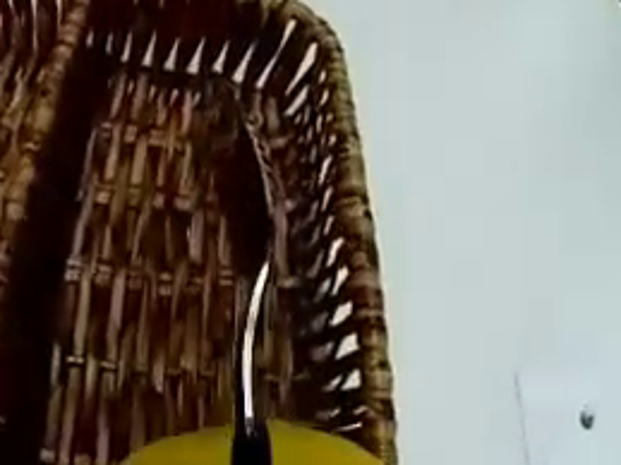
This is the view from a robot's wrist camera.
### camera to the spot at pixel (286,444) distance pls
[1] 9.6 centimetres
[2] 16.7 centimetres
1

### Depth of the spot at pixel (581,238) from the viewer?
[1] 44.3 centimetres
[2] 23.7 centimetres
2

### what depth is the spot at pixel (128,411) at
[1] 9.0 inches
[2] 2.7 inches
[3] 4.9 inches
3

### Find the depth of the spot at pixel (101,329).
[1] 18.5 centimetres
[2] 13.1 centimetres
2

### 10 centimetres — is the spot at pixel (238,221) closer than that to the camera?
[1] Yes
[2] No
2

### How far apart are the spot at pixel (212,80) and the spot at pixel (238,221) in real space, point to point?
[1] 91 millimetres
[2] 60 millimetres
2

